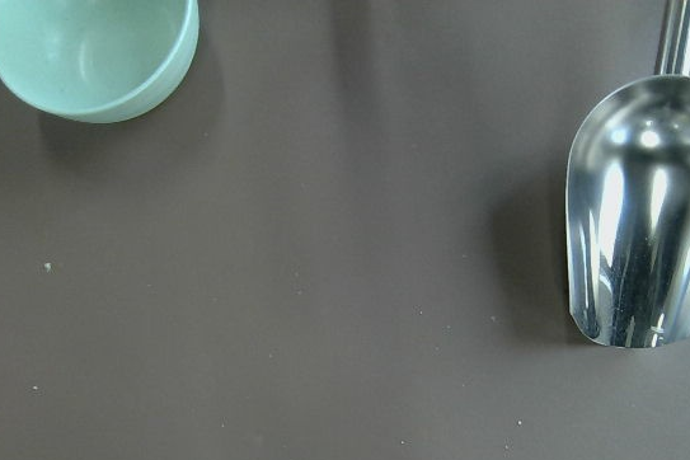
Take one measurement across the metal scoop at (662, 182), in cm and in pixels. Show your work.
Actual span ≈ 16.8 cm
Endpoints: (662, 37), (662, 344)
Span in pixels = 344 − 37 = 307 px
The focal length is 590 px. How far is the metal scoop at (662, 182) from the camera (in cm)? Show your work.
Distance from the camera = focal length × actual span ÷ span in pixels = 590 × 16.8 ÷ 307 = 32.3 cm
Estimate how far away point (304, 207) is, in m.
0.38
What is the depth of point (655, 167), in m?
0.33
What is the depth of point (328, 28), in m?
0.39
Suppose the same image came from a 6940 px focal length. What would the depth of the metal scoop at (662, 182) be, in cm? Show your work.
Distance from the camera = focal length × actual span ÷ span in pixels = 6940 × 16.8 ÷ 307 = 379.8 cm
